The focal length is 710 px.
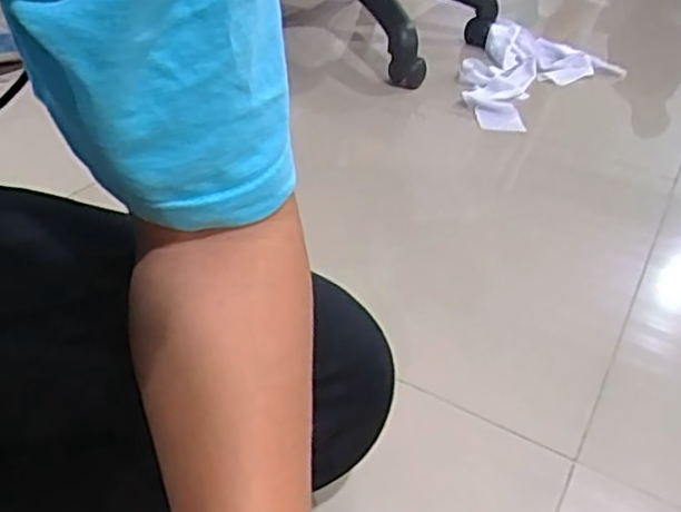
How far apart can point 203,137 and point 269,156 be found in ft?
0.130

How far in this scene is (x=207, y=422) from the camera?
0.329 meters

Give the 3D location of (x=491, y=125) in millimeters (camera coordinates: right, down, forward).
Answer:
(218, -189, 1027)

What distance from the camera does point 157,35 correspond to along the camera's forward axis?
0.915ft

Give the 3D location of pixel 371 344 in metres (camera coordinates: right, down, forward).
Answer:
(0.020, 0.057, 0.462)

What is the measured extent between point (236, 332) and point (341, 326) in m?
0.151

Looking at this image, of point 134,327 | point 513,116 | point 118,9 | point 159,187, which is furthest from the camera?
point 513,116

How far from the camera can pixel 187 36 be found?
284mm

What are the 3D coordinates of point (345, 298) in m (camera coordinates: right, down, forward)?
(0.003, 0.029, 0.475)

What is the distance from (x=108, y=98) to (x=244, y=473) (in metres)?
0.173

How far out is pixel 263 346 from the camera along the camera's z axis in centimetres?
33.7

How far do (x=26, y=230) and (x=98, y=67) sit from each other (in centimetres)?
14.1

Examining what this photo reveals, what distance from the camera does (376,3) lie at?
118.6cm

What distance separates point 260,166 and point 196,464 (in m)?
0.141

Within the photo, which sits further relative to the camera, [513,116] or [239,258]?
[513,116]

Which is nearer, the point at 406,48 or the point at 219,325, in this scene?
the point at 219,325

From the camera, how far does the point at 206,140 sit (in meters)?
0.309

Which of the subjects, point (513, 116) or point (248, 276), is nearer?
point (248, 276)

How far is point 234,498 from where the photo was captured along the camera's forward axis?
321mm

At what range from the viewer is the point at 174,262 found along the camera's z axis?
34.8 cm

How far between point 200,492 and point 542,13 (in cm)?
221.4

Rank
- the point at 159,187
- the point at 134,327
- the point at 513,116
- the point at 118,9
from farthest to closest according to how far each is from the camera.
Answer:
the point at 513,116, the point at 134,327, the point at 159,187, the point at 118,9

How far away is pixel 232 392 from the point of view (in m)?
0.330
